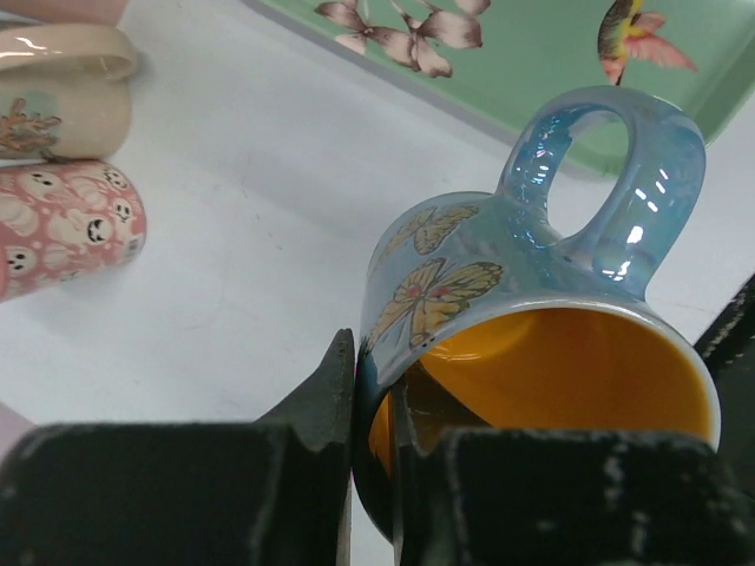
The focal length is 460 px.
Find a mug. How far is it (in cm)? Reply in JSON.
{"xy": [72, 217], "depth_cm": 31.1}
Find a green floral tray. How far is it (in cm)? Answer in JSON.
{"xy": [497, 58], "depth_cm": 25.3}
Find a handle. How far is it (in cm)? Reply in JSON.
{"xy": [625, 242], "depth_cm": 10.0}
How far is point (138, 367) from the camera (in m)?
0.429
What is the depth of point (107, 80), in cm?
31.4
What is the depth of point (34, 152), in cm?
30.3
